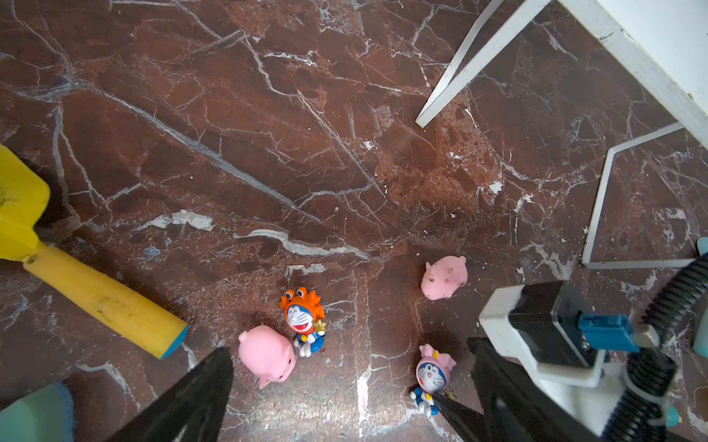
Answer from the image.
### If the frame were rotated by two half-turns, where would the yellow plastic toy shovel sit relative to the orange crab hat, right or left?
Left.

### If the robot pushed the orange crab hat sideways toward the yellow plastic toy shovel, would it push to the right or left, as seen by the camera?
Left.

